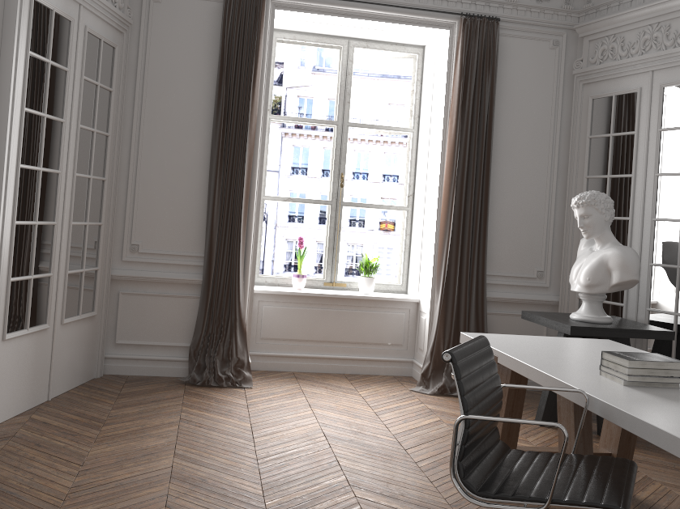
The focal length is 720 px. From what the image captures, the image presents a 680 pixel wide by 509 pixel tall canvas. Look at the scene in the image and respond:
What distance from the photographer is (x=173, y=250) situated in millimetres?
5669

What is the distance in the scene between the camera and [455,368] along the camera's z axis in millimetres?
2334

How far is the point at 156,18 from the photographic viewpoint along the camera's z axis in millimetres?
5537

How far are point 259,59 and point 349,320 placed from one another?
2.35 metres

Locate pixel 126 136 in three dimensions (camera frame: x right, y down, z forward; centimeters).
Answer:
(-168, -93, 555)

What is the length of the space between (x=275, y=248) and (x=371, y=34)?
375cm

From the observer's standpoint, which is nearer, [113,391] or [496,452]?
[496,452]

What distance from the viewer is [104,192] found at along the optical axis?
208 inches

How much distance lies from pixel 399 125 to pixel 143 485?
6.85m

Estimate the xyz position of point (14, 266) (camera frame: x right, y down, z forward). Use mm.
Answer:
(-1908, 70, 4178)

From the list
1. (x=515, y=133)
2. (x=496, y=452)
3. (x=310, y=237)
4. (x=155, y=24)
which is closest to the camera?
(x=496, y=452)

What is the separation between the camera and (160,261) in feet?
18.5

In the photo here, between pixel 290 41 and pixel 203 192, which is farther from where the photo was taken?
pixel 290 41

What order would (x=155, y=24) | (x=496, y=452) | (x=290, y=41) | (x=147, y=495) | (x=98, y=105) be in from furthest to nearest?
(x=290, y=41)
(x=155, y=24)
(x=98, y=105)
(x=147, y=495)
(x=496, y=452)

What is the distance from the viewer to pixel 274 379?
19.4ft

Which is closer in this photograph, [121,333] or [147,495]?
[147,495]

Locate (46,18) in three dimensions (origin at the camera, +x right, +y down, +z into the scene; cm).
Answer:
(-178, -144, 425)

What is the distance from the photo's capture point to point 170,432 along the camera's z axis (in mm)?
4289

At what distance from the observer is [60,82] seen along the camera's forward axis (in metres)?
4.49

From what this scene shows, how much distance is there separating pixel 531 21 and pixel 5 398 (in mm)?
4949

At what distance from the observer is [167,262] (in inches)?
222

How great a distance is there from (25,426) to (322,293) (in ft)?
8.88

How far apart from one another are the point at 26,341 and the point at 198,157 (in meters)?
1.98
